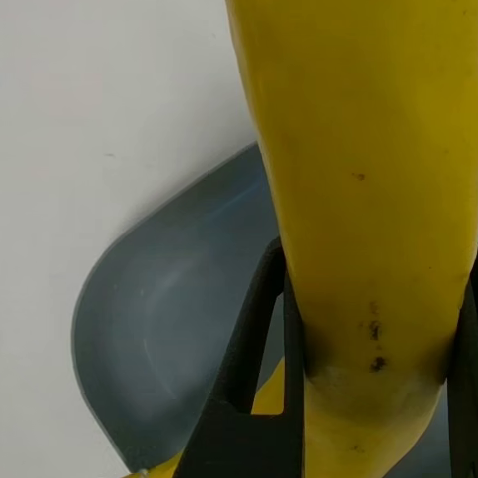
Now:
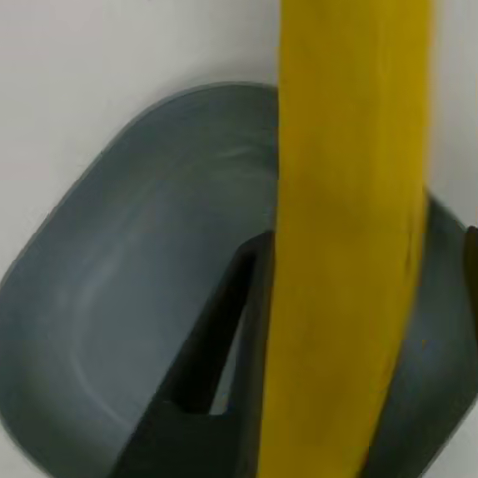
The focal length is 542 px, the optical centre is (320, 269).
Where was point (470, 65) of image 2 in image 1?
out of view
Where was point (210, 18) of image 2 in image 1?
hidden
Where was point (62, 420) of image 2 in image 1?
[123, 406]
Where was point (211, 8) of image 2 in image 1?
hidden
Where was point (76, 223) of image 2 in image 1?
[143, 229]
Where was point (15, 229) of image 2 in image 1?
[89, 233]
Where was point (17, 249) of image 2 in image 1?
[90, 250]
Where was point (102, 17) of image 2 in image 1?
[173, 47]
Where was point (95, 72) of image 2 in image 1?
[164, 95]
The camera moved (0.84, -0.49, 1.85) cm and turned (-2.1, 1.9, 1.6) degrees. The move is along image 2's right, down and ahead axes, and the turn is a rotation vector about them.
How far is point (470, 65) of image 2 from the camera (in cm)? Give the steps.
Match in image 1: out of view, so can't triangulate
Estimated depth ~ 19.2 cm
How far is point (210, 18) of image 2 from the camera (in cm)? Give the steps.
Match in image 1: hidden, so can't triangulate
Estimated depth ~ 18.7 cm
